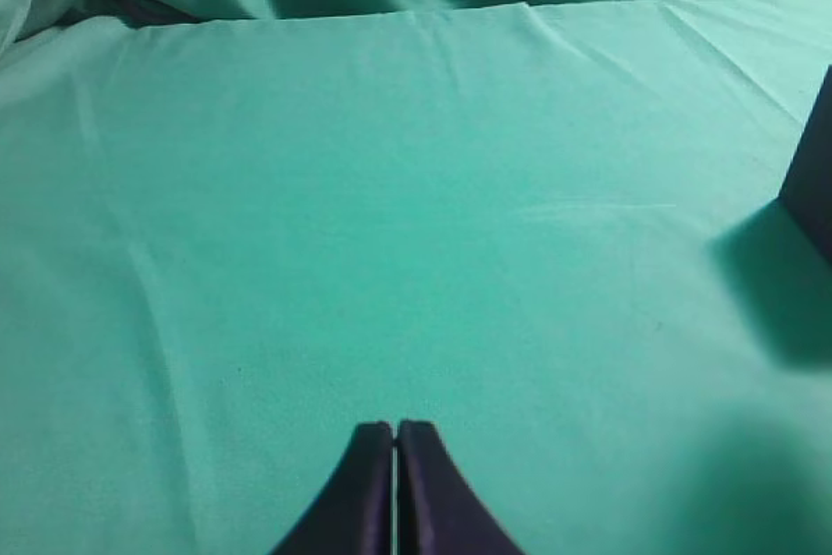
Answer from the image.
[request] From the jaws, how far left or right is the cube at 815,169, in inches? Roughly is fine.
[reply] 8 inches to the right, more or less.
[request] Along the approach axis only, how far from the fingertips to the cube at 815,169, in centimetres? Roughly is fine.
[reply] 25 centimetres or so.
